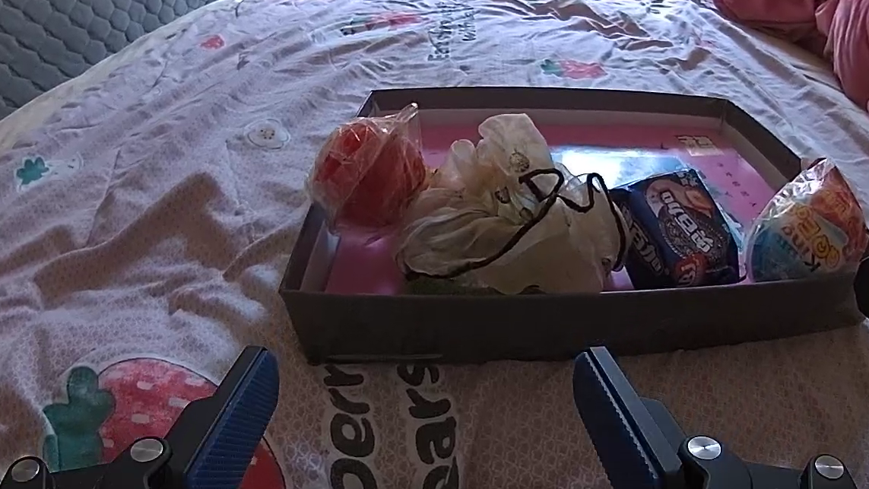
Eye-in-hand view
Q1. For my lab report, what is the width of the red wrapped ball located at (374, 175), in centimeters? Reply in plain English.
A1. The physical width of the red wrapped ball located at (374, 175) comes out to 4.9 cm.

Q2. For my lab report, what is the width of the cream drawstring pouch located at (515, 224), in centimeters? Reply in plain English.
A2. The physical width of the cream drawstring pouch located at (515, 224) comes out to 8.3 cm.

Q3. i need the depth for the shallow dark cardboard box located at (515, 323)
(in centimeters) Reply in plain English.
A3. The range from the camera to the shallow dark cardboard box located at (515, 323) is 16.9 cm.

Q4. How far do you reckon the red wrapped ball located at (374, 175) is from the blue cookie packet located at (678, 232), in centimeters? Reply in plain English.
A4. The distance of the red wrapped ball located at (374, 175) from the blue cookie packet located at (678, 232) is about 13.0 cm.

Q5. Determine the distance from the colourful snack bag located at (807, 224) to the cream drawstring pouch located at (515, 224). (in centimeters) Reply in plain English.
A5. As the crow flies, the colourful snack bag located at (807, 224) to the cream drawstring pouch located at (515, 224) is 13.7 cm.

